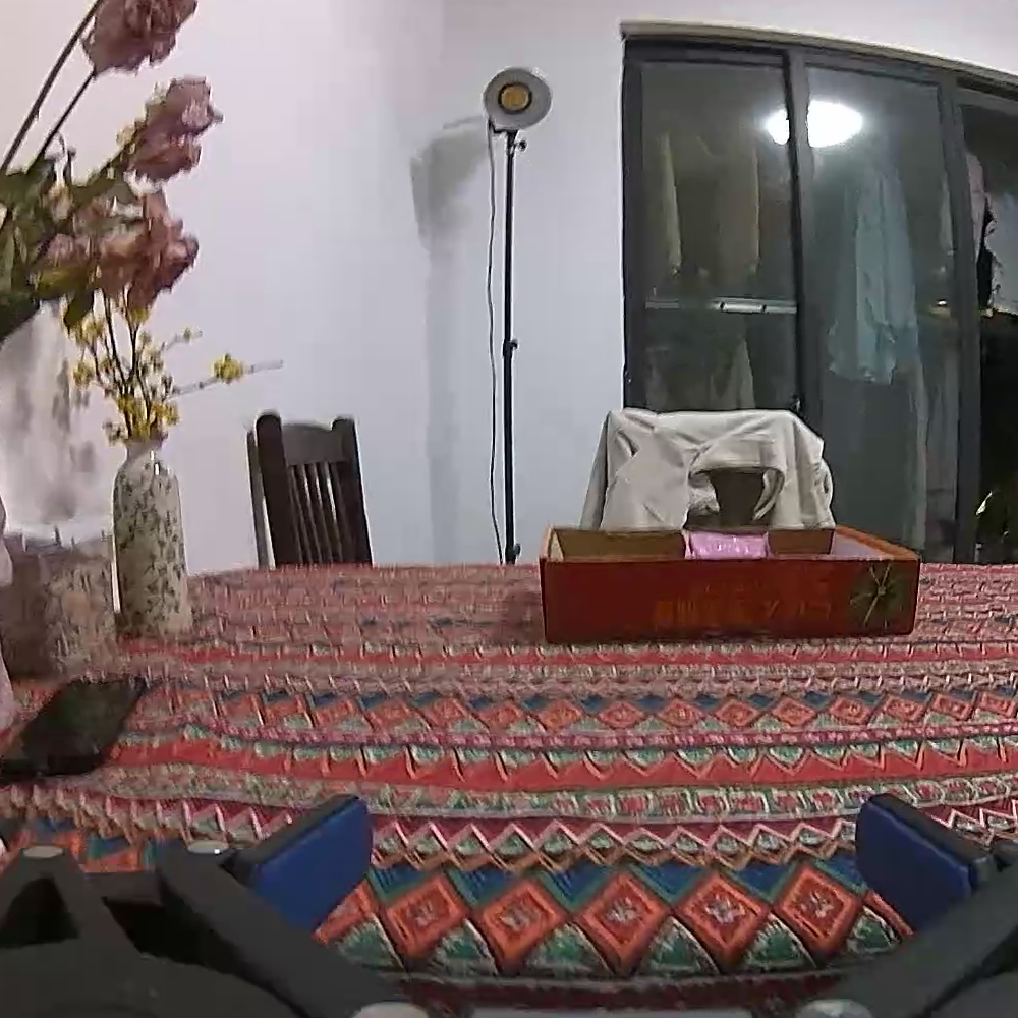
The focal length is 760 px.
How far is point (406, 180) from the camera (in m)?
1.723
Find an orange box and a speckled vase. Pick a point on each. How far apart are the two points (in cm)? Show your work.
Orange box: at (823, 581), depth: about 60.3 cm
Speckled vase: at (150, 540), depth: about 59.2 cm
Offset in the image plane: about 58.9 cm
Depth offset = 60.3 - 59.2 = 1.1 cm
Distance = sqrt(offset in the image plane^2 + depth offset^2) = sqrt(58.9^2 + 1.1^2) = 58.9 cm
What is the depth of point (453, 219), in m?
1.994
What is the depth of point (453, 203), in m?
1.983
